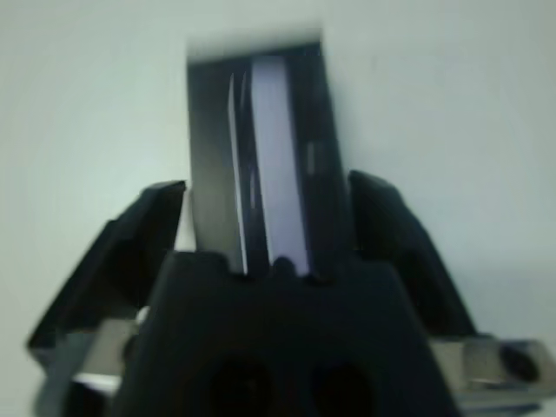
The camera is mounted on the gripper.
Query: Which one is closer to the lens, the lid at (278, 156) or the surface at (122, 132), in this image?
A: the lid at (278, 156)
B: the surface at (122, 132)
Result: A: the lid at (278, 156)
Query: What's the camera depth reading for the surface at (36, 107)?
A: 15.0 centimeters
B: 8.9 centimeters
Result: A: 15.0 centimeters
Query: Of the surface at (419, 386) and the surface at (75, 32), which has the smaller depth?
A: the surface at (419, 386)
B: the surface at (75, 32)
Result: A: the surface at (419, 386)
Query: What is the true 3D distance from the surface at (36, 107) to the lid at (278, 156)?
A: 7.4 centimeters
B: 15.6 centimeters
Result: B: 15.6 centimeters
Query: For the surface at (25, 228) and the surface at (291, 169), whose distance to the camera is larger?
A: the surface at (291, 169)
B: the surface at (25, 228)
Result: B: the surface at (25, 228)
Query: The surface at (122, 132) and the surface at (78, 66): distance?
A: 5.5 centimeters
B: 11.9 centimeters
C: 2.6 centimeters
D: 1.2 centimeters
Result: A: 5.5 centimeters
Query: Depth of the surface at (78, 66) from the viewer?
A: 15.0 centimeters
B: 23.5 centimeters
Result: A: 15.0 centimeters
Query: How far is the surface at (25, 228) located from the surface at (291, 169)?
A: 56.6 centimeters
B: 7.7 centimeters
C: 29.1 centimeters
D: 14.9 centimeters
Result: D: 14.9 centimeters
